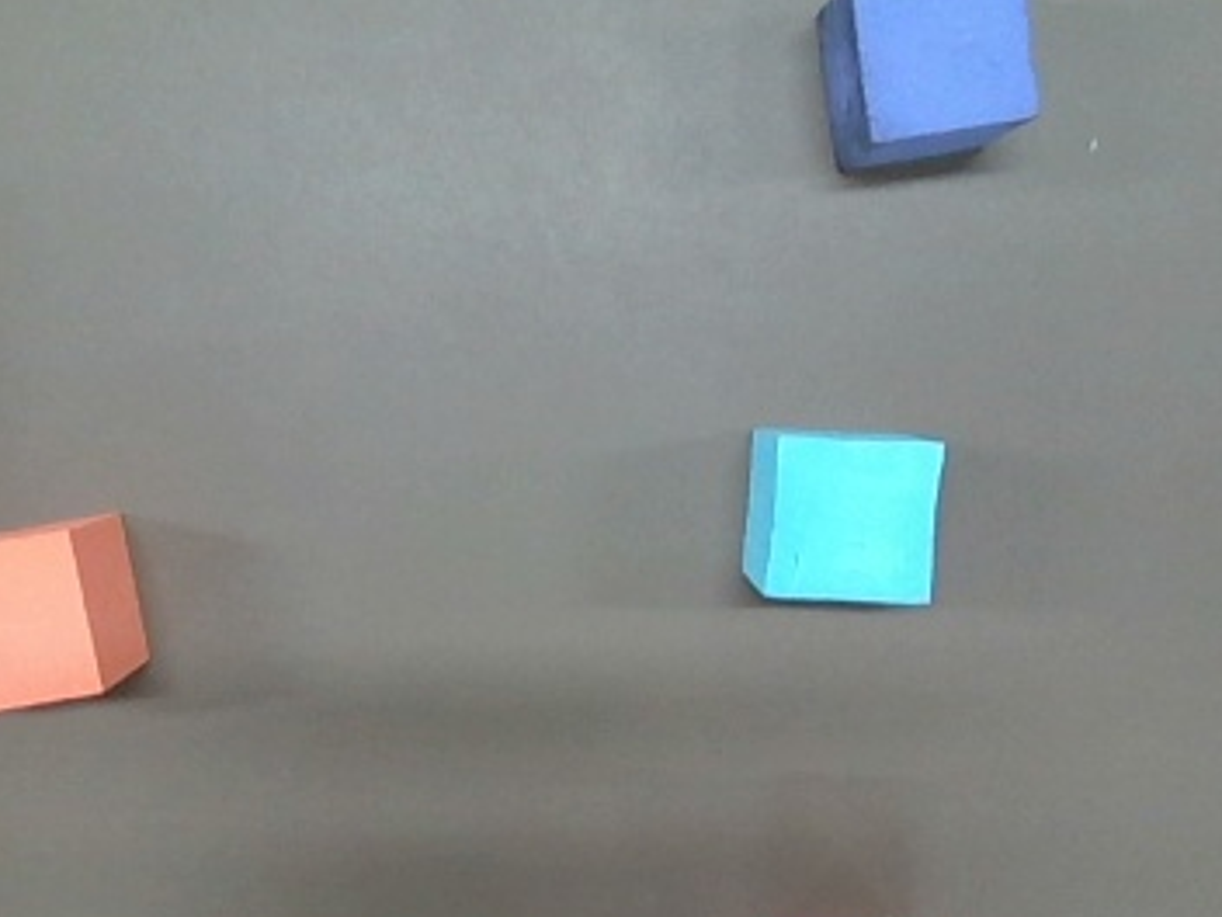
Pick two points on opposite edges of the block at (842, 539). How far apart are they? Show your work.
Physical size ≈ 6.0 cm
Edge pixels: (839, 602), (848, 435)
Size in the image = √((848 - 839)² + (602 - 435)²) = 167 px
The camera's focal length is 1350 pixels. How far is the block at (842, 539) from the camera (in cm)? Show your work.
Distance from the camera = focal length · physical size / size in the image = 1350 · 6.0 / 167 = 48.5 cm
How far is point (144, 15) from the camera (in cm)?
51.6
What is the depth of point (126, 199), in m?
0.526
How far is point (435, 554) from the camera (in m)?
0.547
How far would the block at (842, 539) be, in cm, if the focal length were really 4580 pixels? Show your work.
Distance from the camera = focal length · physical size / size in the image = 4580 · 6.0 / 167 = 164.6 cm
